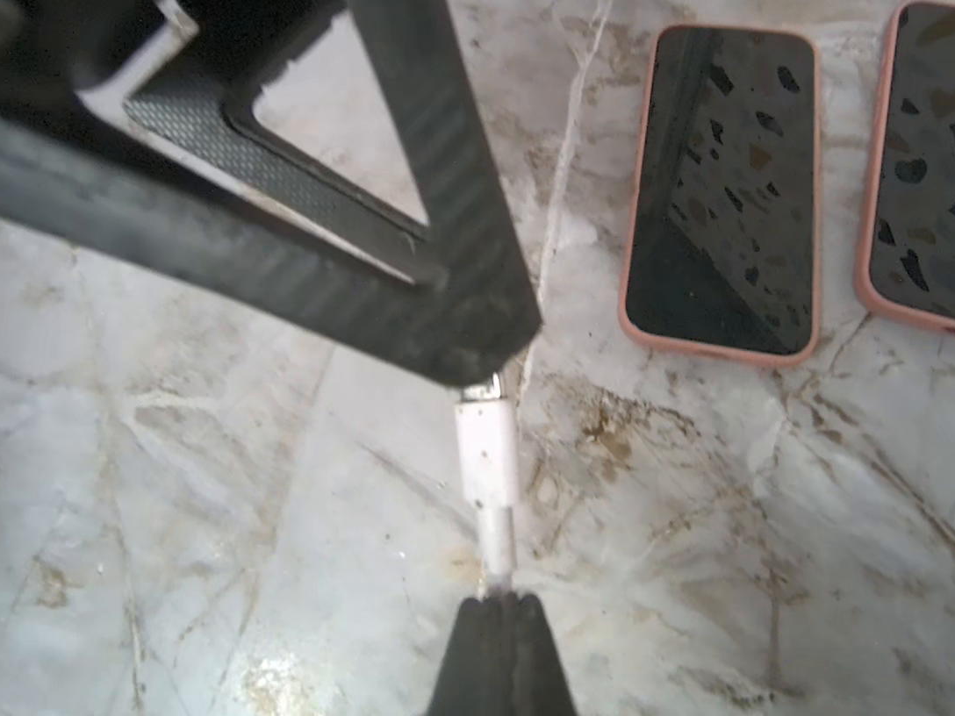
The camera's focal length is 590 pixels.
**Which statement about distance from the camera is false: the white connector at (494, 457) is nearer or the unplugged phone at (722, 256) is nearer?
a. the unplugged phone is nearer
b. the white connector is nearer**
a

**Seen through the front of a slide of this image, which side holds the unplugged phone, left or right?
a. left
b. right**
b

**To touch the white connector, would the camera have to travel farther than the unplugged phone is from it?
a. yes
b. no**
b

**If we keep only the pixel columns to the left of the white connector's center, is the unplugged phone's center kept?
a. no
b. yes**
a

